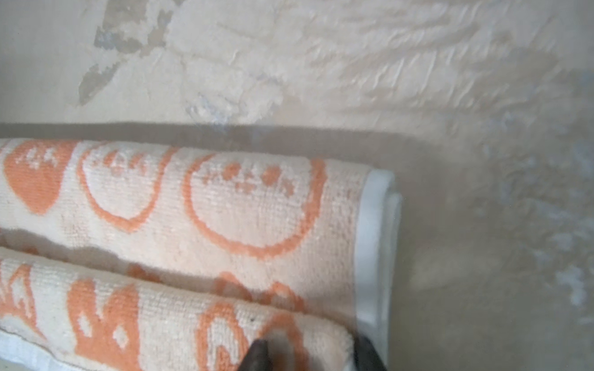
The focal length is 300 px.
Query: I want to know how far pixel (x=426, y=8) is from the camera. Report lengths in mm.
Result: 90
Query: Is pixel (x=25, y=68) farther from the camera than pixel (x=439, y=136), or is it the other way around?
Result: pixel (x=25, y=68)
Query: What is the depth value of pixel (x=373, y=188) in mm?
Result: 80
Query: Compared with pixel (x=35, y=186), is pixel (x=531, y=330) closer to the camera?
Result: Yes
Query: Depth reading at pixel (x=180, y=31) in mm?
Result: 132
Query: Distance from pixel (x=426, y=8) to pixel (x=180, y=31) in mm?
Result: 99
